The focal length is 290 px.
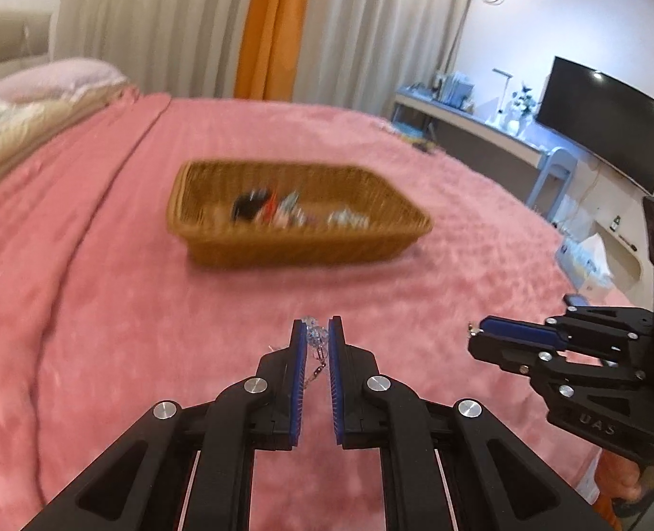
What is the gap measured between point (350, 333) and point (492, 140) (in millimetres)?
1634

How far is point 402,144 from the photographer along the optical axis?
98.4 centimetres

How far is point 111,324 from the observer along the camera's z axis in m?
0.193

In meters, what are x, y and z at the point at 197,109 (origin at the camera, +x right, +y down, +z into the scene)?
(-0.481, -0.579, 0.911)

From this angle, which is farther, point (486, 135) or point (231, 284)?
point (486, 135)

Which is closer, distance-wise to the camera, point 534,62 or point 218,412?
point 218,412

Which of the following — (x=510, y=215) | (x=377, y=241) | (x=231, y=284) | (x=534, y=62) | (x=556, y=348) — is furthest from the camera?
(x=534, y=62)

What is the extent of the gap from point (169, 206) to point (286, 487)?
24.9 centimetres

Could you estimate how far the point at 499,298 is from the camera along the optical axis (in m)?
0.338

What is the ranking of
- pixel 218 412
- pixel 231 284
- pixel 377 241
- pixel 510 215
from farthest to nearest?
1. pixel 510 215
2. pixel 377 241
3. pixel 231 284
4. pixel 218 412

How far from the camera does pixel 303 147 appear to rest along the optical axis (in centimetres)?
67.2

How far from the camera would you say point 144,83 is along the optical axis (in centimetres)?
135.8

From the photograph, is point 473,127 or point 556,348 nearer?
point 556,348

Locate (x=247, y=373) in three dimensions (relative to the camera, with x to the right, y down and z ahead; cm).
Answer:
(-5.7, 7.9, 19.9)

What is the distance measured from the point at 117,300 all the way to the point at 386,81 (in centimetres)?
239.8

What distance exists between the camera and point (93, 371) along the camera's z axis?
6.12 inches

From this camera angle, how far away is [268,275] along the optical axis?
11.34 inches

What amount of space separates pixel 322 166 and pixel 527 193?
5.134ft

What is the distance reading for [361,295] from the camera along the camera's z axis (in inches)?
11.63

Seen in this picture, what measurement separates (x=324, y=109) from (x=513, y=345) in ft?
4.584

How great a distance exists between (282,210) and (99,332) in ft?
0.688

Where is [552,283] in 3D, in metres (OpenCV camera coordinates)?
(0.397, 0.036, 0.406)

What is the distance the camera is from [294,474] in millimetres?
146
